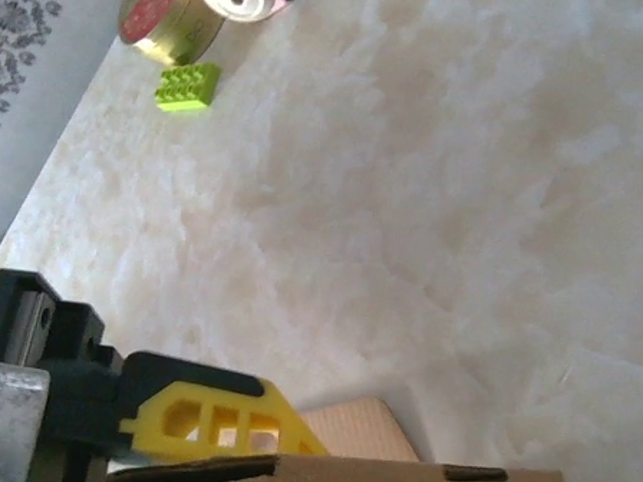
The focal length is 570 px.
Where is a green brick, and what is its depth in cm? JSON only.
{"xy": [185, 86], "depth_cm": 42.4}
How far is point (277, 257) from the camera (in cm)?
33.4
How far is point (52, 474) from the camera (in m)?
0.142
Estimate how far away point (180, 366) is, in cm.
15.6
